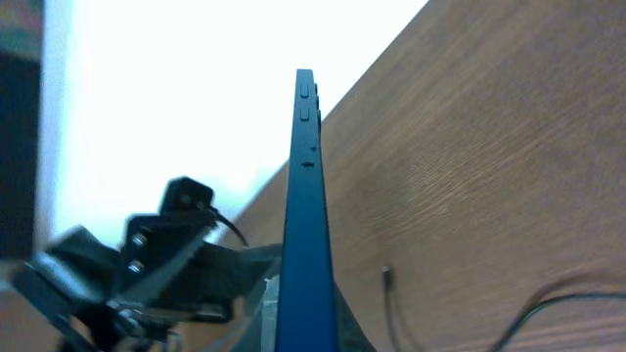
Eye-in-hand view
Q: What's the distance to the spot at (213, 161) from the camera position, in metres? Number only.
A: 0.593
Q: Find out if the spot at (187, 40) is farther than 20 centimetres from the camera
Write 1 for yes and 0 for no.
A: 1
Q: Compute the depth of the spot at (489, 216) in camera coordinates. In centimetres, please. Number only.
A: 32.1
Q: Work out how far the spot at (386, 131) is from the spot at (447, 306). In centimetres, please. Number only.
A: 23.1
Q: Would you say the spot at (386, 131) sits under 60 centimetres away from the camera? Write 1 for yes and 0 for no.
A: 1
